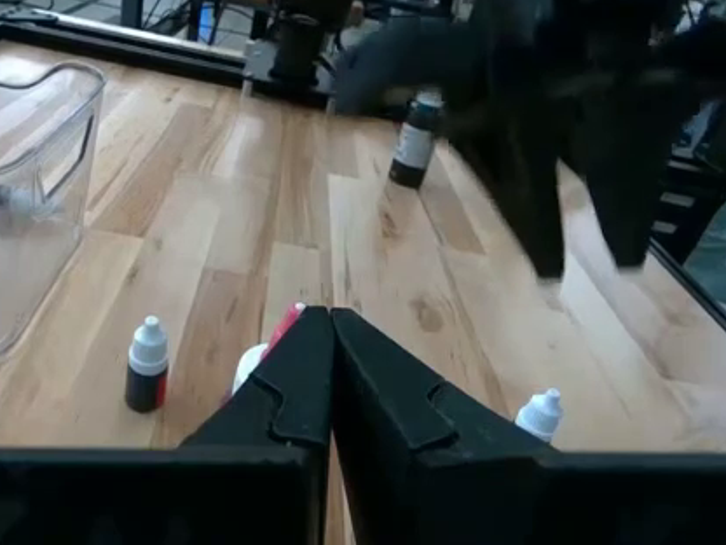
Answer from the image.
Turned upside down, would this picture show the white bottle cap at <150, 339> on the gripper's right?
Yes
If one arm comes in from the left edge of the photo and another from the right, which arm is farther from the small bottle at <147, 374>, left or right?
Right
